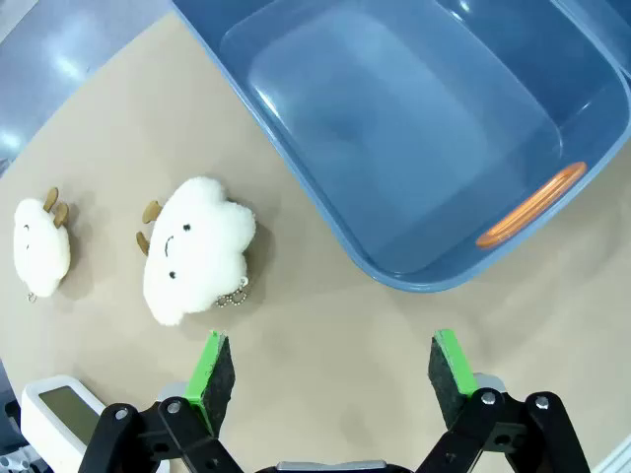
From the viewpoint of this photo, pixel (522, 144) is 226 mm away.
Pixel (548, 439) appears at a camera distance of 69 mm.
The distance separating pixel (548, 439) and pixel (234, 160) is roughly 260 mm.
The segment joining pixel (86, 304) and pixel (522, 144) has a length of 385 mm.
